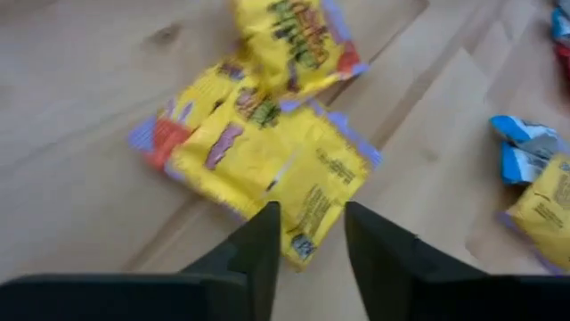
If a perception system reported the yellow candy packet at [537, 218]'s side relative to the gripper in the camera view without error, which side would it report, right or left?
Right.
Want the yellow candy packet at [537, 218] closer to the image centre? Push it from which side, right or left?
Right.
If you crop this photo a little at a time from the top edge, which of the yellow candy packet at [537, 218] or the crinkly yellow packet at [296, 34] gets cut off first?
The crinkly yellow packet.
